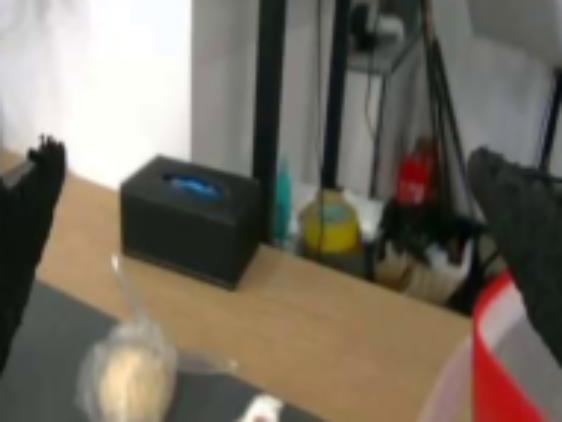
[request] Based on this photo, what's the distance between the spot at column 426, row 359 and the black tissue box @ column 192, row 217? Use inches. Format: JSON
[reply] {"value_in": 13.9}
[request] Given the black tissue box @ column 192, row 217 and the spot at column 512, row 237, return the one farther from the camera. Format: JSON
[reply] {"value": "black tissue box @ column 192, row 217"}
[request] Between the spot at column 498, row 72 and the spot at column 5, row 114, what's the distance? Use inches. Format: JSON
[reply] {"value_in": 104.9}
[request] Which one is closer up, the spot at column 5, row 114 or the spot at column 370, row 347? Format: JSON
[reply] {"value": "spot at column 370, row 347"}
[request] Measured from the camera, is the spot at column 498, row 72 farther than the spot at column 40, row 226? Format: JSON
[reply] {"value": true}
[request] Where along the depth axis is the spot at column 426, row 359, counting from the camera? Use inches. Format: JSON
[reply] {"value_in": 26.7}
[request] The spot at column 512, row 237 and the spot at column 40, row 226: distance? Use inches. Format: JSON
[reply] {"value_in": 4.1}
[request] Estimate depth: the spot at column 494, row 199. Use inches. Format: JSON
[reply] {"value_in": 4.6}
